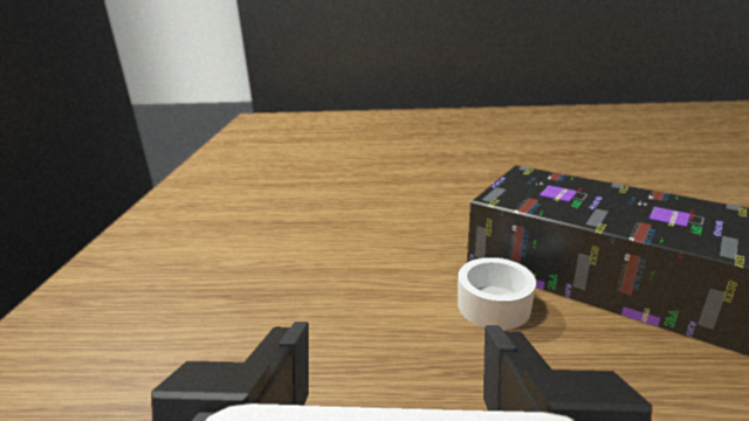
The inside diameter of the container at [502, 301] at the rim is 3.1 centimetres.
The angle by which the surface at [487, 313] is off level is 88 deg.
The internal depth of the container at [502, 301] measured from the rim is 1.6 centimetres.
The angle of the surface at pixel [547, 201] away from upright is 90 deg.
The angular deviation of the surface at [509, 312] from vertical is 2 deg.
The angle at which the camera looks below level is 26 deg.
